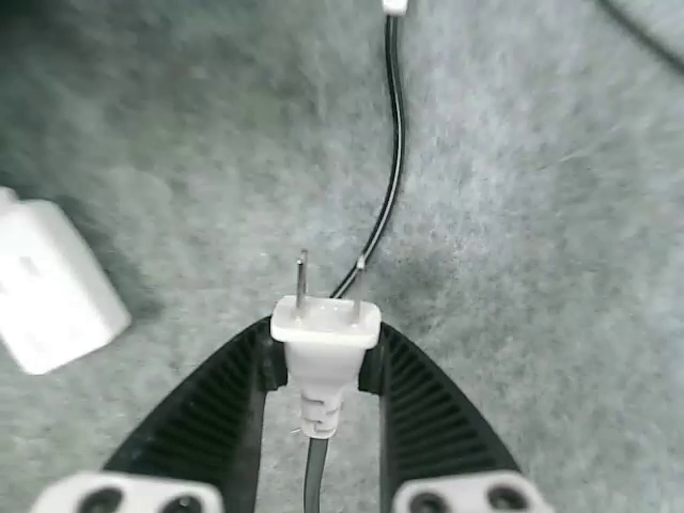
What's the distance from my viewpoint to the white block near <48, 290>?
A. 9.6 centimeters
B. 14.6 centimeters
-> B.
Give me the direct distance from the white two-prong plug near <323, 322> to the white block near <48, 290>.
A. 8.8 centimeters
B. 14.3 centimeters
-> A.
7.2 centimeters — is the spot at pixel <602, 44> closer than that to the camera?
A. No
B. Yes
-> A.
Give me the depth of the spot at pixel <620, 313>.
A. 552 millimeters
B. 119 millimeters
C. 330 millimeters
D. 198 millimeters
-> D.
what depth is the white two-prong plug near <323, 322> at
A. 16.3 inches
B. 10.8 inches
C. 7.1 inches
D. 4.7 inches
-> D.
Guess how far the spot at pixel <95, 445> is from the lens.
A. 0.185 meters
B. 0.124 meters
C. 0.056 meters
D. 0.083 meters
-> A.
